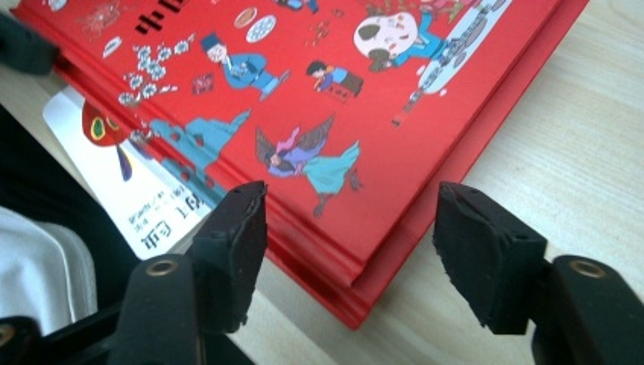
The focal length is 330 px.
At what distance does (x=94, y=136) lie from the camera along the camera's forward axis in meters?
0.173

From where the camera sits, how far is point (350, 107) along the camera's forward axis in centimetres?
11.0

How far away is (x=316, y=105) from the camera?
11.4 cm

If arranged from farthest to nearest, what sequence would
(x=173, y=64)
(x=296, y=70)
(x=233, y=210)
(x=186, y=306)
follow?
(x=173, y=64) > (x=296, y=70) > (x=233, y=210) > (x=186, y=306)

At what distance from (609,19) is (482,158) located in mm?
110

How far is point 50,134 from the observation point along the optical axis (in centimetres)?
19.0

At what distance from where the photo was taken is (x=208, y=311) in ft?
0.227

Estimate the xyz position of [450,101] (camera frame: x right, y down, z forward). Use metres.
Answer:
(0.047, -0.029, 0.120)

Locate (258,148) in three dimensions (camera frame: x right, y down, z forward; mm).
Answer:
(-21, -11, 111)

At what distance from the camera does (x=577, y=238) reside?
0.426 feet

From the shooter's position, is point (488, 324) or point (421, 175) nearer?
point (488, 324)

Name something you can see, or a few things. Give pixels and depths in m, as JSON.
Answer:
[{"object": "red picture books", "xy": [357, 114], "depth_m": 0.108}, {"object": "desk", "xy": [577, 143], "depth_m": 0.146}, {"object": "white booklet", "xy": [129, 189], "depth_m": 0.156}]

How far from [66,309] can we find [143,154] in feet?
0.307

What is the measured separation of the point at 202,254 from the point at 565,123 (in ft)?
0.543

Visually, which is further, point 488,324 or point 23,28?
point 23,28

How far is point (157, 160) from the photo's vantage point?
147mm

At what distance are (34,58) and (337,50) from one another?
151 mm

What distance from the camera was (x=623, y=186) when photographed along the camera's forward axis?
13.5cm
